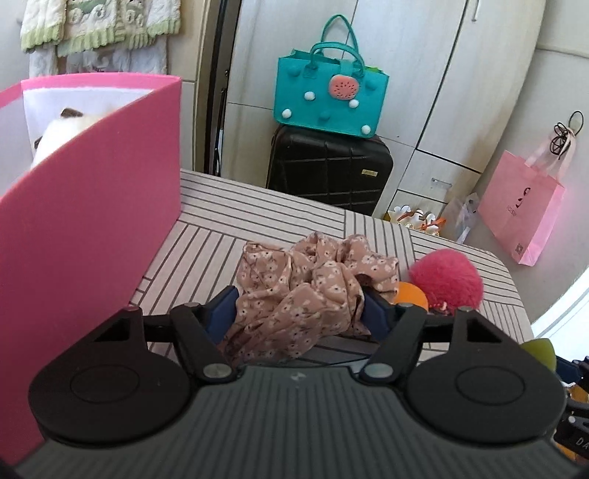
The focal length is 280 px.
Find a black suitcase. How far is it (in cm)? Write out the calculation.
Position in the image: (332, 168)
Opposite edges: (271, 148), (387, 179)
Span in the image = sqrt((387 - 271)^2 + (179 - 148)^2) = 120 px
Physical span: about 35.3 cm
Depth = focal length * physical span / span in the image = 280 * 35.3 / 120 = 82.4 cm
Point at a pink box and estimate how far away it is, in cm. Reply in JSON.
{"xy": [87, 220], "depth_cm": 9.1}
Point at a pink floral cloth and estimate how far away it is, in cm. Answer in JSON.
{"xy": [301, 295], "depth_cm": 12.1}
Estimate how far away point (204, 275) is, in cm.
17.8
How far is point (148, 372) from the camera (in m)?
0.053
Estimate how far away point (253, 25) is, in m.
0.697
